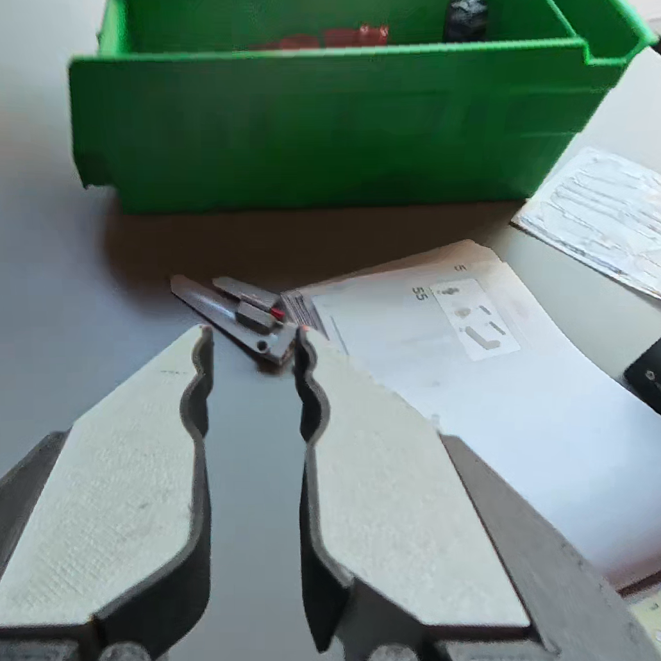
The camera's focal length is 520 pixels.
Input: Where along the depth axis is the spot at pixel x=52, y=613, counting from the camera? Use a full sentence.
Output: In camera coordinates, the spot at pixel x=52, y=613 has a depth of 5.6 cm.
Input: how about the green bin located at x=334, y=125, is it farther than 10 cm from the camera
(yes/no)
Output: Yes.
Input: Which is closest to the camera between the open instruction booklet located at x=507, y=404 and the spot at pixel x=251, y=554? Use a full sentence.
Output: Between the open instruction booklet located at x=507, y=404 and the spot at pixel x=251, y=554, the one that comes first in depth is the spot at pixel x=251, y=554.
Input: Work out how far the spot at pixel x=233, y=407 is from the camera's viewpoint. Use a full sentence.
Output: In camera coordinates, the spot at pixel x=233, y=407 has a depth of 25.2 cm.
